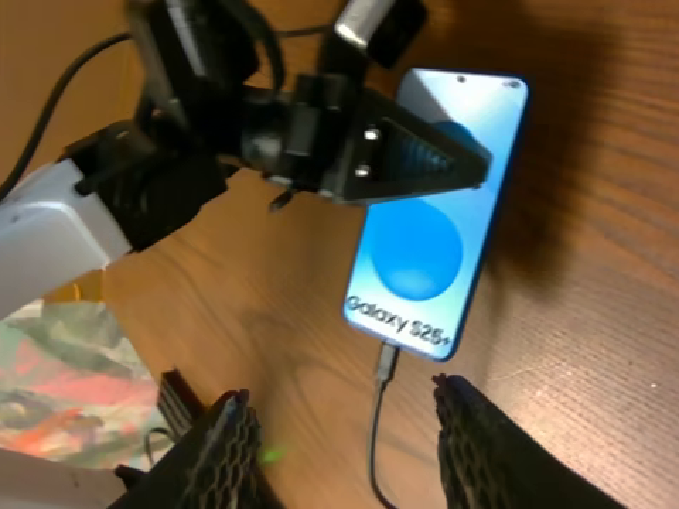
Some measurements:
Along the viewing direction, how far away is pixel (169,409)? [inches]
About 25.3 inches
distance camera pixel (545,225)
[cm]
About 28.7 centimeters
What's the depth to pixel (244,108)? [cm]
About 28.3 centimeters
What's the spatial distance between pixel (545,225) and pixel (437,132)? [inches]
About 4.0 inches
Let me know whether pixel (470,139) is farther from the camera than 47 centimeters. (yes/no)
No
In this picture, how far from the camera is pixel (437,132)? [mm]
About 239 millimeters
